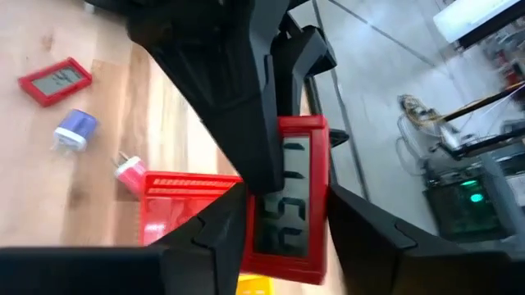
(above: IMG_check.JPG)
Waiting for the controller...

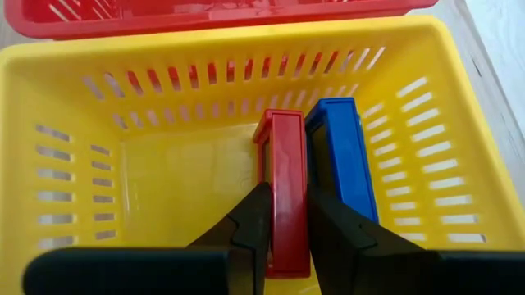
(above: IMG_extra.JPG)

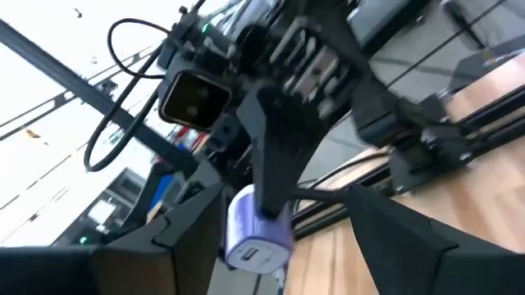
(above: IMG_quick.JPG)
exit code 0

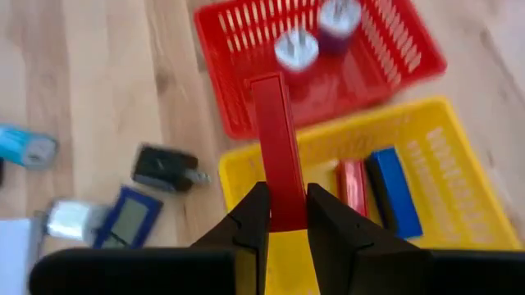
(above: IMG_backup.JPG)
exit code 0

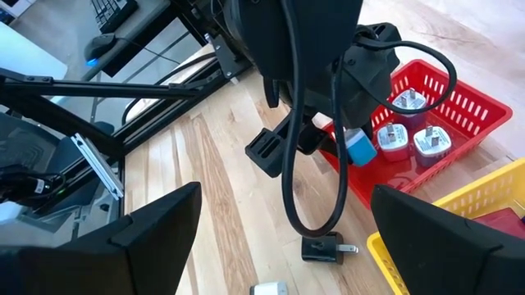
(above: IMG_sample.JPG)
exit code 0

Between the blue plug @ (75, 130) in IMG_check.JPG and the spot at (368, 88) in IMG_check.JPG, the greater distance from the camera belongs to the spot at (368, 88) in IMG_check.JPG.
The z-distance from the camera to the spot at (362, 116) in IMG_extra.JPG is 14.5 cm.
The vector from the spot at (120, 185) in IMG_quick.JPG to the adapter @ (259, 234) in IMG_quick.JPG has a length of 384.4 cm.
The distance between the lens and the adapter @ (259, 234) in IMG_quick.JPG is 11.9 cm.
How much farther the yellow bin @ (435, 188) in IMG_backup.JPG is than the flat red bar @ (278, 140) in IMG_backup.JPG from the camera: 9.1 cm.
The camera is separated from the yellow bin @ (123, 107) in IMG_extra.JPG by 10.6 cm.
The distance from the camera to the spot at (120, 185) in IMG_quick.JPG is 345.7 cm.
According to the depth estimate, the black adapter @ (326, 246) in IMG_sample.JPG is 27.7 cm from the camera.
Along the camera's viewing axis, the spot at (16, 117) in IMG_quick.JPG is 266.1 cm out.
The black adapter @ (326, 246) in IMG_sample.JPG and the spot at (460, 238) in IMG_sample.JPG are 22.7 cm apart.
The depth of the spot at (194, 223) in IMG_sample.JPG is 9.9 cm.
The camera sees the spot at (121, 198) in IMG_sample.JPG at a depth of 53.0 cm.
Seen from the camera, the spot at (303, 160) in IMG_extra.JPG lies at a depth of 10.0 cm.
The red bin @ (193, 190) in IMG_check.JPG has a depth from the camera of 33.5 cm.
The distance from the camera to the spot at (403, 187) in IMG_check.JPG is 237.9 cm.
